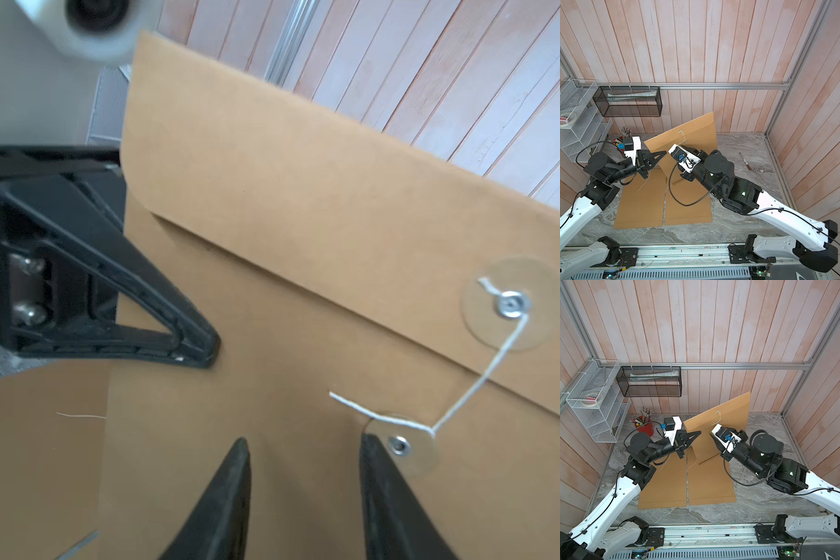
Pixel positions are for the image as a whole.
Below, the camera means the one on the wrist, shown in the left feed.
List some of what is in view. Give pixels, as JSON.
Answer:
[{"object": "white string", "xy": [482, 379]}]

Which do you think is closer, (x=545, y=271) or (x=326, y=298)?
(x=545, y=271)

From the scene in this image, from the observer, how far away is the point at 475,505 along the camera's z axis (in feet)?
0.314

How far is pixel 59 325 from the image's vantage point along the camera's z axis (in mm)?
129

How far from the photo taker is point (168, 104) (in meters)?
0.092

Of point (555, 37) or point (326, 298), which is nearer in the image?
point (326, 298)

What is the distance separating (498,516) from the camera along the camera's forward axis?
0.307ft

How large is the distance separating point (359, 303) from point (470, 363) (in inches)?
1.35

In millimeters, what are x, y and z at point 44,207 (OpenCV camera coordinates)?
(-75, -22, 108)

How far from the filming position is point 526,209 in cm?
6.9

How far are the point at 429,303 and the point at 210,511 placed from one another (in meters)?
0.070

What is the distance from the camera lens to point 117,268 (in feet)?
0.362

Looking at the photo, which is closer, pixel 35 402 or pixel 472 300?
pixel 472 300

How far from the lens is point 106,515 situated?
177 mm

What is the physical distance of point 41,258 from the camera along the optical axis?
11.5 centimetres

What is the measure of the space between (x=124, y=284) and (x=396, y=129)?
0.643 m

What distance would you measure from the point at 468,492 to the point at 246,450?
7.2cm

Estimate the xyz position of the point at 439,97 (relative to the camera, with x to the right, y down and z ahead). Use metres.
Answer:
(0.299, -0.319, 0.555)
